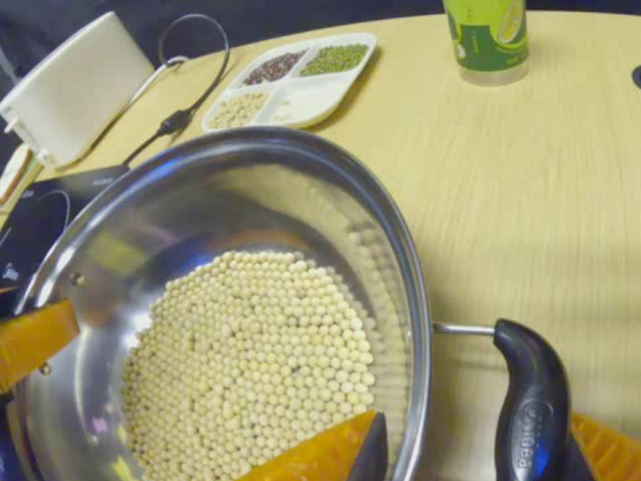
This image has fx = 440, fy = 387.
Q: Need to know the nearer one: pixel (586, 363) or pixel (503, 268).
A: pixel (586, 363)
Q: Need to know the nearer one: pixel (97, 300) or pixel (379, 378).
A: pixel (379, 378)
Q: Is the camera more than 35 centimetres away from pixel (200, 395)?
A: No
Q: Report the depth value at pixel (178, 153). Give it in cm. Digits only.
A: 24.8
Q: Pixel (97, 300) to pixel (379, 378), how far, in cm? Digits only.
A: 20.7
Q: In this picture, how far from the camera is pixel (213, 315), in cm? Digits only.
A: 25.6
